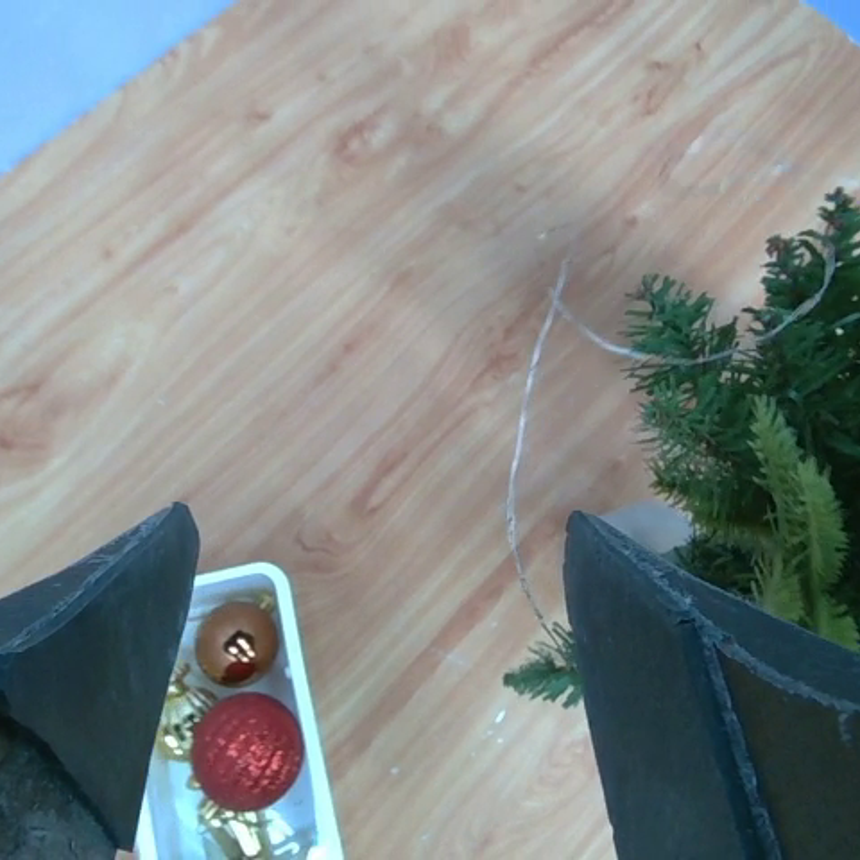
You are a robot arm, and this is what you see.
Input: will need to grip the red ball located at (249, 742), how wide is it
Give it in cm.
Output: approximately 5.5 cm
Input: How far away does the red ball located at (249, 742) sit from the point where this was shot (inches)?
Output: approximately 14.9 in
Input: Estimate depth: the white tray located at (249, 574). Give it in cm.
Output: approximately 41.5 cm
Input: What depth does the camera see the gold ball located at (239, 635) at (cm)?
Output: approximately 42.6 cm
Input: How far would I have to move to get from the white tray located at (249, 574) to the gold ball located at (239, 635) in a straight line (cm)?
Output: approximately 3.8 cm
